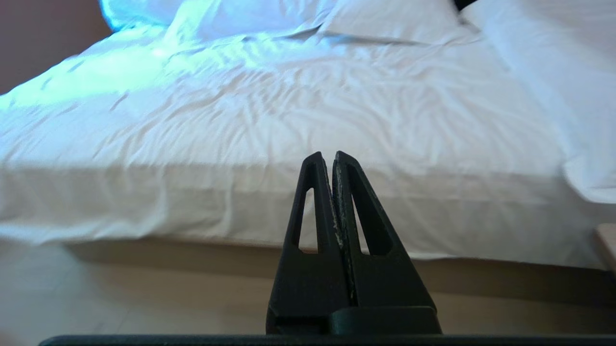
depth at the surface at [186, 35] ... 116.8 centimetres.
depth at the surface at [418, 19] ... 94.8 centimetres.
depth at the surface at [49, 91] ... 100.3 centimetres.
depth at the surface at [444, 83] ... 74.3 centimetres.
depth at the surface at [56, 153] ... 75.0 centimetres.
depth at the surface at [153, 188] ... 72.0 centimetres.
